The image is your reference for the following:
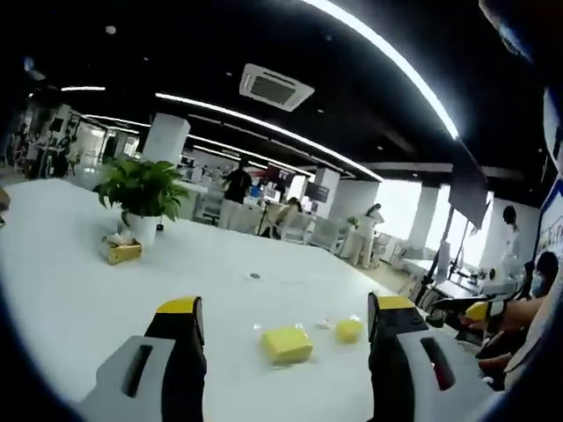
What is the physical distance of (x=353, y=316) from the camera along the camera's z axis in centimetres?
52.5

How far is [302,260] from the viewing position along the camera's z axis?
100.0cm

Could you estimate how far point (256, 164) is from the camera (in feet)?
21.370

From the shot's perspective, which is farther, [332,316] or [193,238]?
[193,238]

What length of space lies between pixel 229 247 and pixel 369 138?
3.718 m

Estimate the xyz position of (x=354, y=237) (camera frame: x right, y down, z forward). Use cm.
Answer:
(167.0, 64.8, 428.4)

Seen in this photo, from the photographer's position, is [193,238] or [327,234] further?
[327,234]

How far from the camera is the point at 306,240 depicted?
3.237 m

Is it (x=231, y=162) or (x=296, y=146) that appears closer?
(x=296, y=146)

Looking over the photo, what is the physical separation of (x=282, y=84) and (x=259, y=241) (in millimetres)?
2082

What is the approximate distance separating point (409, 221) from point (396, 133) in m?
2.820

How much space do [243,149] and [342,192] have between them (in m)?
4.156

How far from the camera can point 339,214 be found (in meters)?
6.930

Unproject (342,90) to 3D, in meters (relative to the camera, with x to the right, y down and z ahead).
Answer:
(0.804, -1.686, 2.131)

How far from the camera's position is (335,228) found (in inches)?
123.55

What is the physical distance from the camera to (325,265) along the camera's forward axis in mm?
1017

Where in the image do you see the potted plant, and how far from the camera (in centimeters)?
(142, 192), 46.5 centimeters

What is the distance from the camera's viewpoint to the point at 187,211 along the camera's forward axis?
9.488 ft
